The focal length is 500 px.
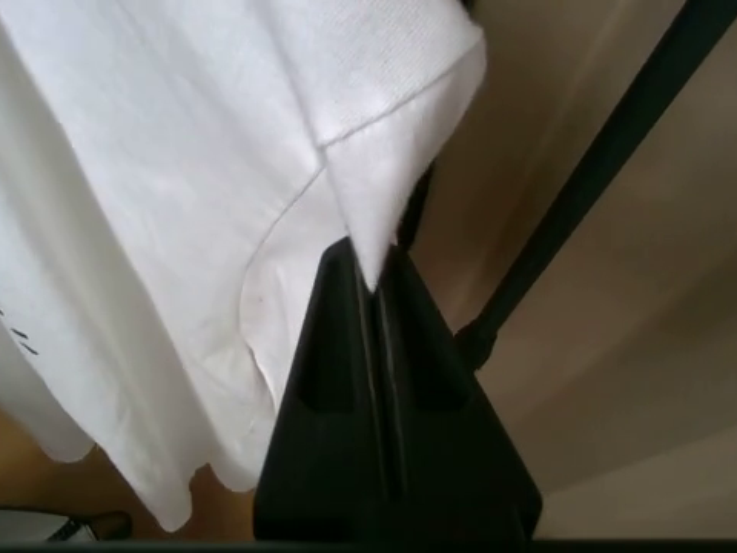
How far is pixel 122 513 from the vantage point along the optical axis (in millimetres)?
833

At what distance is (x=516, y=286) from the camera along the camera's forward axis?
1.095 ft

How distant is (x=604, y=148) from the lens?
9.81 inches

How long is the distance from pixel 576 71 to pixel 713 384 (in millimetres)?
370

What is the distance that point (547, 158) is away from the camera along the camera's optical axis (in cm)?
56.1

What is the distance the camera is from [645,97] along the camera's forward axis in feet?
0.74

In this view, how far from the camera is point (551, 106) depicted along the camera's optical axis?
1.693 feet

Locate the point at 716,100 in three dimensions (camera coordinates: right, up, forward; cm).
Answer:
(27.4, 13.9, 41.0)

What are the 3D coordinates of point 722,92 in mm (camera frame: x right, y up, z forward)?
(275, 143, 405)

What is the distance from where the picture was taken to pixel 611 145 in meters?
0.25

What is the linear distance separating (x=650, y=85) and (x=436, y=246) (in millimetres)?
575

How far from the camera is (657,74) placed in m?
0.22

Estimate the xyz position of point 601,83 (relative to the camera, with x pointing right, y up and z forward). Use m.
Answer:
(0.212, 0.176, 0.467)

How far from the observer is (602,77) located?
46.2cm
